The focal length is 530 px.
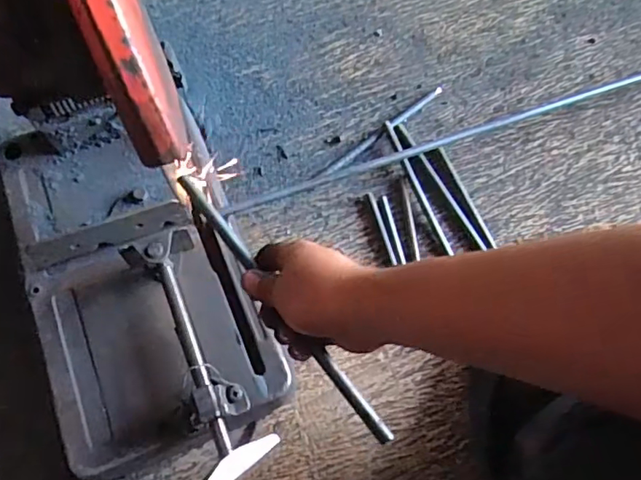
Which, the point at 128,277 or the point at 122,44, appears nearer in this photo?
the point at 122,44

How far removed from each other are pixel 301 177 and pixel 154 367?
33.3 cm

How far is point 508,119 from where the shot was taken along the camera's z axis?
0.802m

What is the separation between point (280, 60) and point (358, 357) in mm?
478

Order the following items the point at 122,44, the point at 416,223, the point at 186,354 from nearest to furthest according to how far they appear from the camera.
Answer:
the point at 122,44
the point at 186,354
the point at 416,223

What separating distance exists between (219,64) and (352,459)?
60.7cm

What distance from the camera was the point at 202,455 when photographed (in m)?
0.643

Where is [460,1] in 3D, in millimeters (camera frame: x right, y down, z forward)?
(238, -404, 907)

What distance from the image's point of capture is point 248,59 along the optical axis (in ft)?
2.771

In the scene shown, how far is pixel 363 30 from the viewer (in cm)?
87.6

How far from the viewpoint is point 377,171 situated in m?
0.778

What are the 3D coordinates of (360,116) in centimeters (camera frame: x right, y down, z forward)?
(6.2, -19.0, 81.9)

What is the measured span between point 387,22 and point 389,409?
2.013ft

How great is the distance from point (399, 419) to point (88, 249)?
427 mm

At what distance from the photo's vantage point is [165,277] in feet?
1.974

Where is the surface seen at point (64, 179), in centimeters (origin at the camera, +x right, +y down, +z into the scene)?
(-32.8, -7.8, 68.5)

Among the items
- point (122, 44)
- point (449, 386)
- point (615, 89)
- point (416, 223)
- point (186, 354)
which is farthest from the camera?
point (615, 89)

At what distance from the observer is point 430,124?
0.813 meters

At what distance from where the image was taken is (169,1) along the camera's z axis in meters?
0.881

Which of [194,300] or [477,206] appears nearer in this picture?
[194,300]

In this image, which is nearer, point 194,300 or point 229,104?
point 194,300

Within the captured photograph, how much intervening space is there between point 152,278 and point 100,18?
16.01 inches

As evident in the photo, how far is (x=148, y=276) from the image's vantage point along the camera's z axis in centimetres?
63.9
